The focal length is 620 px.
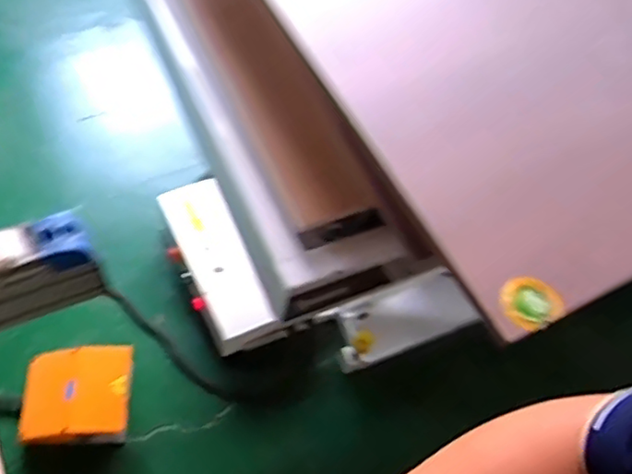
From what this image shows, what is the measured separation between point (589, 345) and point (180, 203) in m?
1.064

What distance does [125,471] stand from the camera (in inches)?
48.89

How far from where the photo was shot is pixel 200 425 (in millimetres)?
1304

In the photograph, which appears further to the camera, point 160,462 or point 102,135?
point 102,135

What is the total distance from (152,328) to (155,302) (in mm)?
61

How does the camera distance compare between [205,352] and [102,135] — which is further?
[102,135]

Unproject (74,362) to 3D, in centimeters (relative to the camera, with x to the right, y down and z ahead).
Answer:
(-49.5, 25.8, 123.3)

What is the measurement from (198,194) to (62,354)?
0.449m

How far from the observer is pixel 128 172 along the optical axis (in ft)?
5.450

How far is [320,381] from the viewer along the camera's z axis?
1.371 meters

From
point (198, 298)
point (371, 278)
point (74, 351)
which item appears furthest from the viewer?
point (198, 298)

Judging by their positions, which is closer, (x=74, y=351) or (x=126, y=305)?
(x=74, y=351)

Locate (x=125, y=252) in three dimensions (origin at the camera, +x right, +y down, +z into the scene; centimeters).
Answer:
(-46.9, 3.7, 148.7)

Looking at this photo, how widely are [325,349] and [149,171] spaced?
0.661 m

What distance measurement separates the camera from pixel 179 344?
4.448ft

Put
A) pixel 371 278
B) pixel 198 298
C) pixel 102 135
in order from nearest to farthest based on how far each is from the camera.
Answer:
pixel 371 278
pixel 198 298
pixel 102 135

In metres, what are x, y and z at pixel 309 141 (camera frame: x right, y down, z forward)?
(-0.010, -0.136, 0.879)

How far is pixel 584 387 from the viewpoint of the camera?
4.871 ft

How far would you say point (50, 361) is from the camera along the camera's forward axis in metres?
1.233

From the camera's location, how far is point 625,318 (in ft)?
6.065

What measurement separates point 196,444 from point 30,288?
856mm

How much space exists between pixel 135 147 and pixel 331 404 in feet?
3.051

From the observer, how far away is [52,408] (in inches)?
47.19
